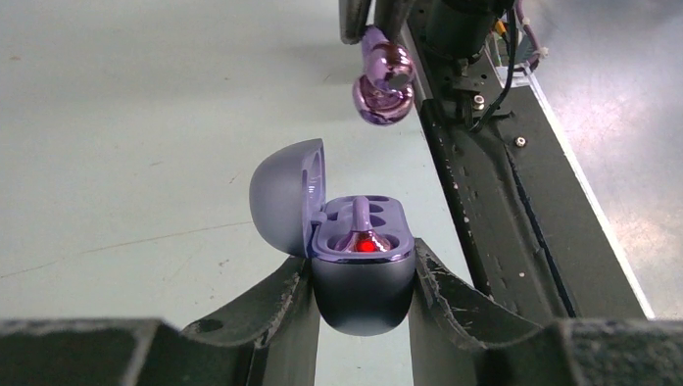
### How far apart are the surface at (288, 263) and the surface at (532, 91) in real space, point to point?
Approx. 387 mm

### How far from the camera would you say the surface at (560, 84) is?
Approx. 430 mm

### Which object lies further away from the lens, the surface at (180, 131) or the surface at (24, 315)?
The surface at (180, 131)

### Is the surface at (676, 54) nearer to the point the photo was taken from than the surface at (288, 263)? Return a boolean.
False

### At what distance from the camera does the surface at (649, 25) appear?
Approx. 492 mm

